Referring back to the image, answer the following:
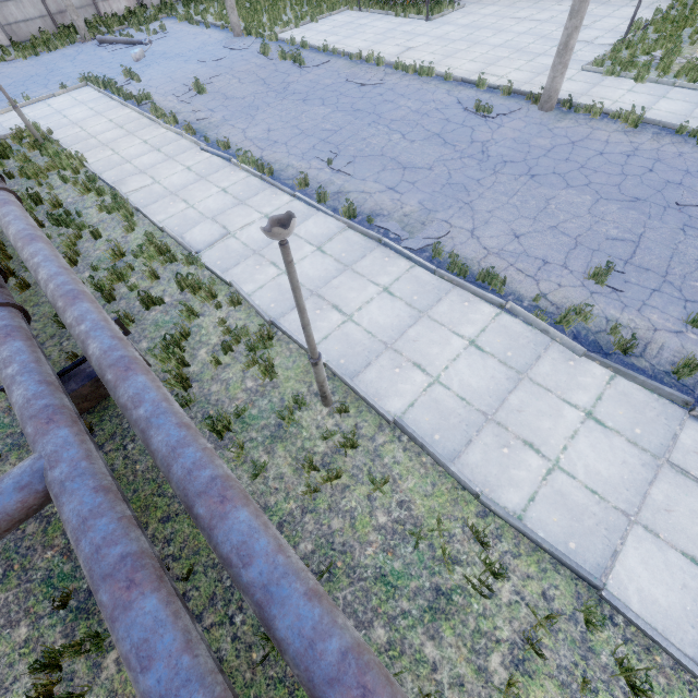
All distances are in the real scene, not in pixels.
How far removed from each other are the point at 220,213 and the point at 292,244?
8.06 feet

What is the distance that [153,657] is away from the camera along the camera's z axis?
291 cm

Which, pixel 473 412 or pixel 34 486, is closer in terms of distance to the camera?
pixel 34 486

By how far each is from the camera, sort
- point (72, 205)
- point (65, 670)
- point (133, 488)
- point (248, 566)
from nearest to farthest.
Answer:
point (248, 566) → point (65, 670) → point (133, 488) → point (72, 205)

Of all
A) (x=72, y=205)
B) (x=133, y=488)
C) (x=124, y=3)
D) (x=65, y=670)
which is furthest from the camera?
(x=124, y=3)

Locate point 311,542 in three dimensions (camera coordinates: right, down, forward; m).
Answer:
(-0.48, 2.48, 4.46)

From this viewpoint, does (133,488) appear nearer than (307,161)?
Yes

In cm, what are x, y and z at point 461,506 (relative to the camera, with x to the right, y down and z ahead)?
(148, 207, 458)

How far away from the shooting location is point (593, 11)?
16.8 metres

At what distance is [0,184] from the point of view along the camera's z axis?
8336 millimetres

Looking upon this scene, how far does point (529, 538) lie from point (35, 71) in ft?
93.4

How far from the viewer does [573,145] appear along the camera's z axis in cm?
969

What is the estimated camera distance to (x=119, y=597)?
3.18m

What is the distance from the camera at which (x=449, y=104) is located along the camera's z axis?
11.9 m

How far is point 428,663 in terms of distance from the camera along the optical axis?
12.2 feet

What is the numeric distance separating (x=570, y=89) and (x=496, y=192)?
697 centimetres

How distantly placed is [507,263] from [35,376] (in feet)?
26.9

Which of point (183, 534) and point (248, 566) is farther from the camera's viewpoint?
point (183, 534)

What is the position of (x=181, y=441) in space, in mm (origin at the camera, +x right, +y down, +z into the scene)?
(-1937, 1067, 4039)

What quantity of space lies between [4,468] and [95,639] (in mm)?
3165

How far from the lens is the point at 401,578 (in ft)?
13.7

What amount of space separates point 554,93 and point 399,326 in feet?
32.8

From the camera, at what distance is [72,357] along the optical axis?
255 inches
